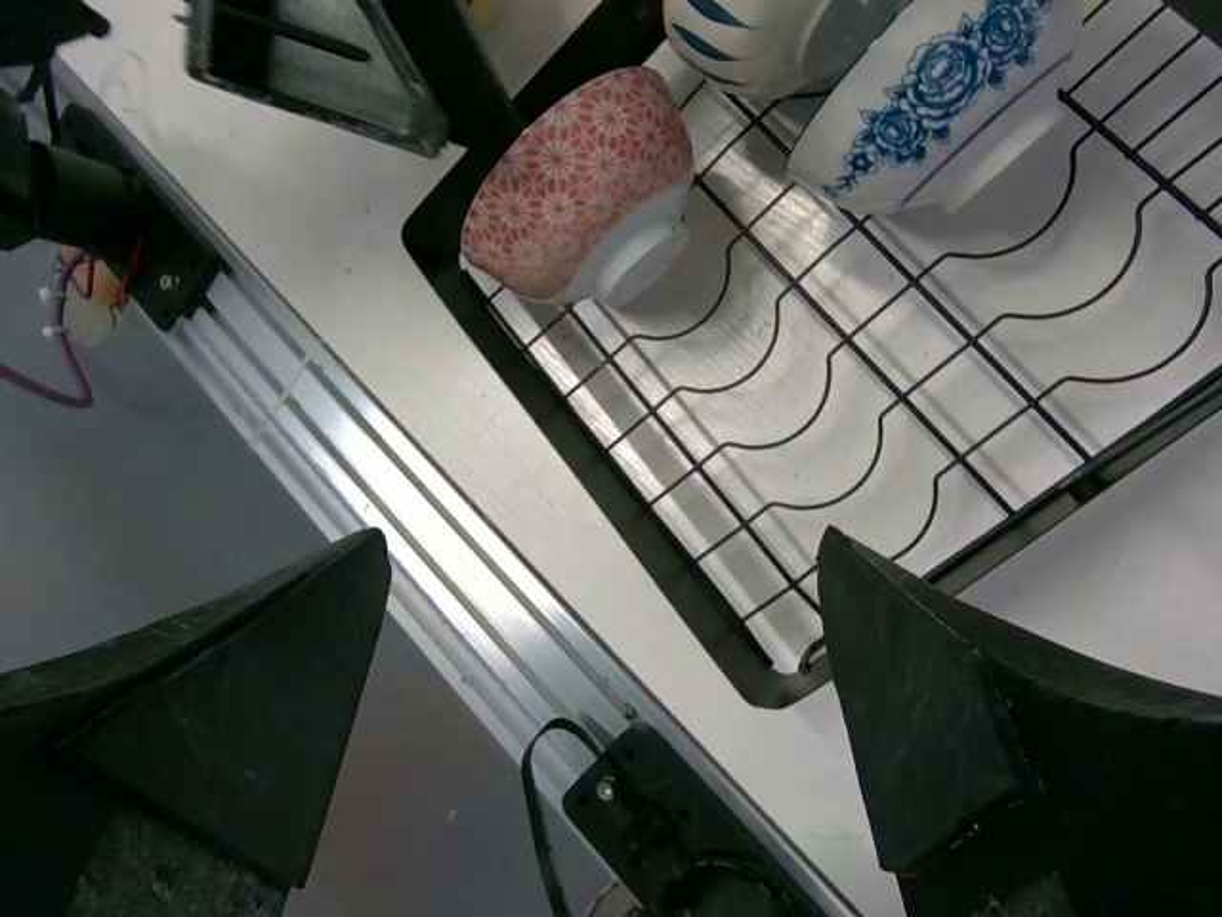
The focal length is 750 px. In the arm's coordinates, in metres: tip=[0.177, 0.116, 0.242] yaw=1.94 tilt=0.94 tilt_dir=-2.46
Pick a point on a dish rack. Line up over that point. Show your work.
Dish rack: at (927, 381)
Where the gripper would land: (803, 497)
Gap right in the picture ≈ 0.055 m
Gap up in the picture ≈ 0.053 m
Picture right, in the arm's axes = (cos(yaw), sin(yaw)) = (cos(1.94), sin(1.94)) = (-0.361, 0.933)
Picture up, in the arm's axes = (-sin(yaw), cos(yaw)) = (-0.933, -0.361)
Move = gap right × picture right + gap up × picture up = 0.055 × (-0.361, 0.933) + 0.053 × (-0.933, -0.361) = (-0.069, 0.032) m
Target = tip + move = (0.177, 0.116) + (-0.069, 0.032) = (0.108, 0.148) m
Length of the move = √((-0.069)² + 0.032²) = 0.076 m
Lined up before the move (within 0.02 m)? 0.076 ≥ 0.02, so no
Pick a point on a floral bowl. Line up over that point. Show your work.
Floral bowl: at (948, 96)
Where the gripper would land: (803, 497)
Gap right in the picture ≈ 0.065 m
Gap up in the picture ≈ 0.135 m
Picture right, in the arm's axes = (cos(yaw), sin(yaw)) = (cos(1.94), sin(1.94)) = (-0.361, 0.933)
Picture up, in the arm's axes = (-sin(yaw), cos(yaw)) = (-0.933, -0.361)
Move = gap right × picture right + gap up × picture up = 0.065 × (-0.361, 0.933) + 0.135 × (-0.933, -0.361) = (-0.149, 0.012) m
Target = tip + move = (0.177, 0.116) + (-0.149, 0.012) = (0.028, 0.128) m
Length of the move = √((-0.149)² + 0.012²) = 0.149 m
Lined up before the move (within 0.02 m)? 0.149 ≥ 0.02, so no
